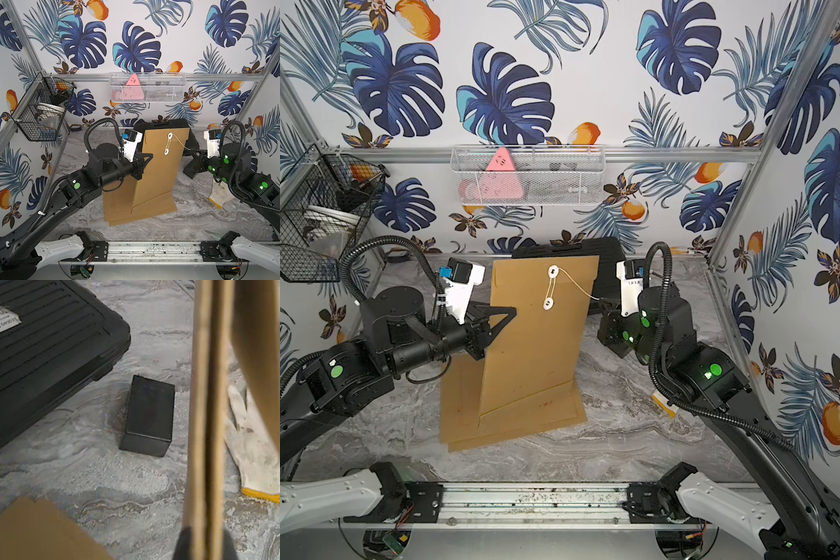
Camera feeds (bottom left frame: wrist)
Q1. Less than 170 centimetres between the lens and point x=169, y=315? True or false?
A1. True.

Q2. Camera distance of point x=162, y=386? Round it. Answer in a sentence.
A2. The camera sees point x=162, y=386 at a depth of 60 centimetres.

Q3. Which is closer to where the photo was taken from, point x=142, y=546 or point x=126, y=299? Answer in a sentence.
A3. In the comparison between point x=142, y=546 and point x=126, y=299, the closer to the camera is point x=142, y=546.

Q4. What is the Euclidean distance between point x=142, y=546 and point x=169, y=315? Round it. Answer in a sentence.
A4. The distance separating point x=142, y=546 and point x=169, y=315 is roughly 44 centimetres.

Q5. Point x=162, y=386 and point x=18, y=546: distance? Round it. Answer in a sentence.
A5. Taking depth into account, point x=162, y=386 and point x=18, y=546 are 27 centimetres apart.

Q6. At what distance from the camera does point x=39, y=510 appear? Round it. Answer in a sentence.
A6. In this image, the depth of point x=39, y=510 is roughly 51 centimetres.

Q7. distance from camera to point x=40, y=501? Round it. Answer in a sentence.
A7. Seen from the camera, point x=40, y=501 lies at a depth of 51 centimetres.

